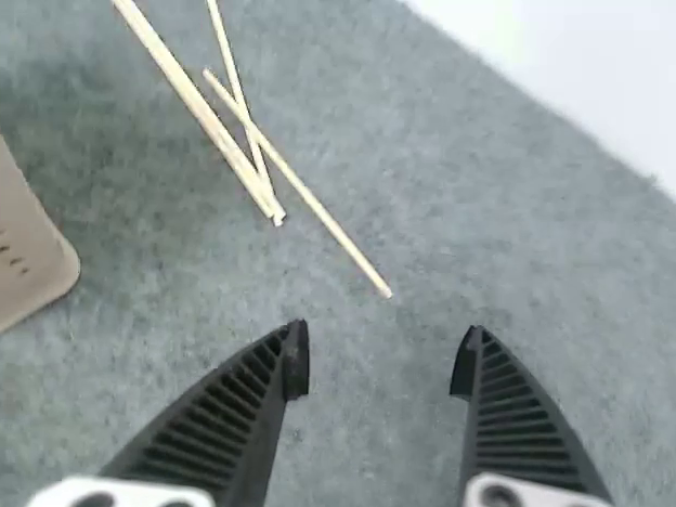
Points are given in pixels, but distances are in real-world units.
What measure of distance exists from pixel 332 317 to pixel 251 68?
188 mm

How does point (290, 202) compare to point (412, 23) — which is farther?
point (412, 23)

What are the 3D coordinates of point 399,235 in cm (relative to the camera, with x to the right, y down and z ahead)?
(4.2, -1.2, 33.6)

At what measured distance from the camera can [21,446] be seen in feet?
0.79

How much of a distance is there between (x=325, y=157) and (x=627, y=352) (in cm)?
26.3

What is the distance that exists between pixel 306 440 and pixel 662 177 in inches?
15.17

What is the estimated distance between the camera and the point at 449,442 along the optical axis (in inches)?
11.90

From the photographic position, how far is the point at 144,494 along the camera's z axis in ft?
0.24

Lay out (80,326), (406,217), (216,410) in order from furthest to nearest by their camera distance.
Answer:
1. (406,217)
2. (80,326)
3. (216,410)

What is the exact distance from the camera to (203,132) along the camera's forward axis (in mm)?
324

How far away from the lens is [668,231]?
41.8 cm

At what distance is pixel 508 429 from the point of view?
0.09 meters

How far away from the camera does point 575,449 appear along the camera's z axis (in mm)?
86

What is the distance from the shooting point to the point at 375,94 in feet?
1.23

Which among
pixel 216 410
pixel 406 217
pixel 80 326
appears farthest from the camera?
pixel 406 217

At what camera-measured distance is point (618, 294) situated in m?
0.38

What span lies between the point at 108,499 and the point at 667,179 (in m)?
0.50

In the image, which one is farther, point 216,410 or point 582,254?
point 582,254

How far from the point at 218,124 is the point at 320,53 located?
4.08 inches

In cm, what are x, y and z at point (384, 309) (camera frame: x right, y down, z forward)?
(3.0, 3.6, 31.6)

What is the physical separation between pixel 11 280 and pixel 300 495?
0.594 ft

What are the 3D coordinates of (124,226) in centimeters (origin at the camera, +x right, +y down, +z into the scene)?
(-12.6, -1.6, 28.9)
